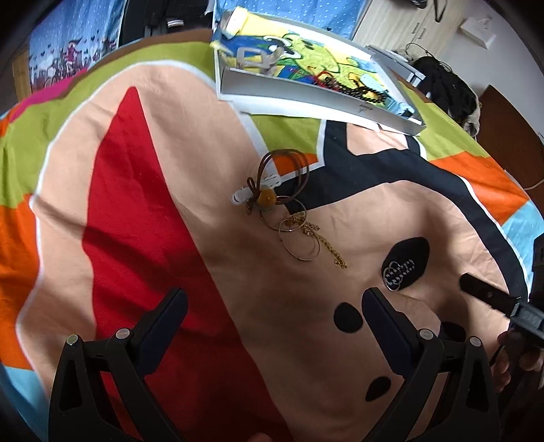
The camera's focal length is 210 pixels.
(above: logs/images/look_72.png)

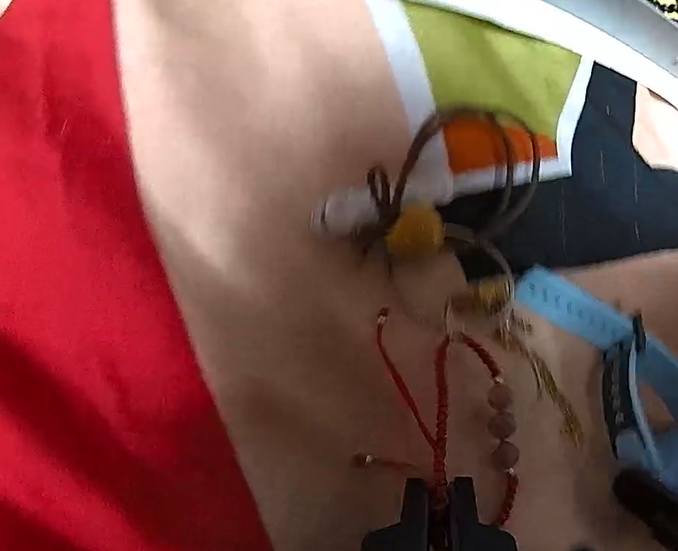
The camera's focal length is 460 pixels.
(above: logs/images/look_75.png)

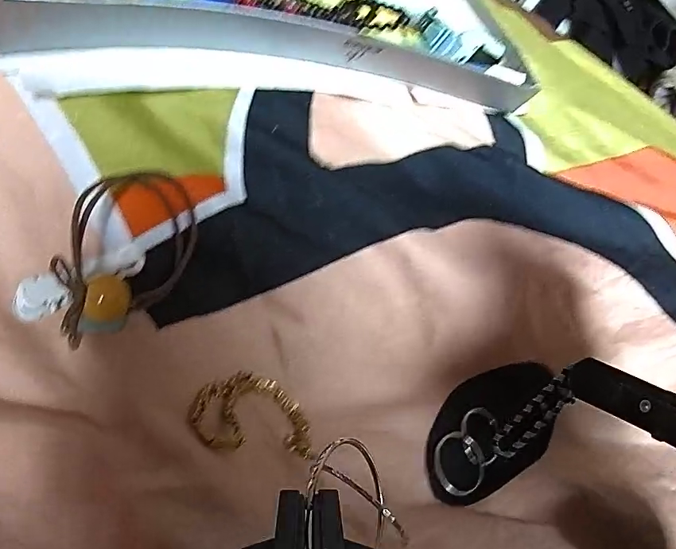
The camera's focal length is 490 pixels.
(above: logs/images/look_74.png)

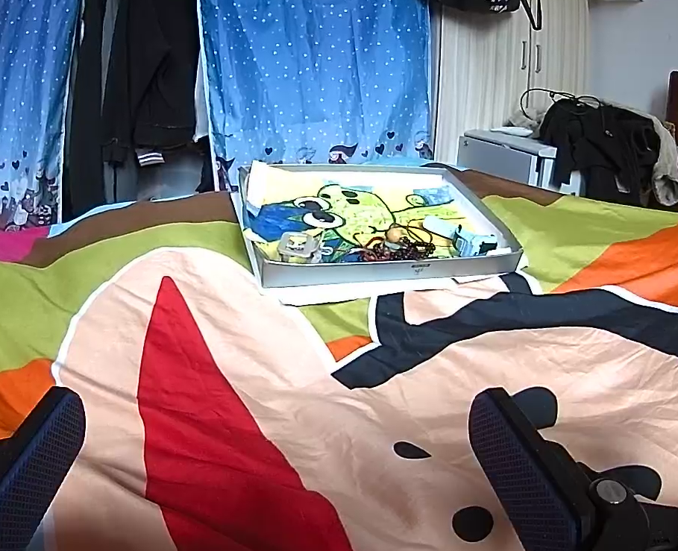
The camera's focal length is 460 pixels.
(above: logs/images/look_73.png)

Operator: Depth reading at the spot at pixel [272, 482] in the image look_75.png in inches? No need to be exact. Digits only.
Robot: 4
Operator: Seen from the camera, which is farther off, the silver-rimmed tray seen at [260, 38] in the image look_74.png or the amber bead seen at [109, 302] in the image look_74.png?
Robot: silver-rimmed tray
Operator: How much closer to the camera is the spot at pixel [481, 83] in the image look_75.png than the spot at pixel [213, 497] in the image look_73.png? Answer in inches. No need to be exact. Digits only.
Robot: 4
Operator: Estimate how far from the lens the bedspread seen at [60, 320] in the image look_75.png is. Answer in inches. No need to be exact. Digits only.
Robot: 4
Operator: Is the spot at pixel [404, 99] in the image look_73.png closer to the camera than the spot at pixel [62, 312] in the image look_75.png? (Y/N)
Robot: N
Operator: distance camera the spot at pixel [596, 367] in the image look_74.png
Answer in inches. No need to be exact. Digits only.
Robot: 7
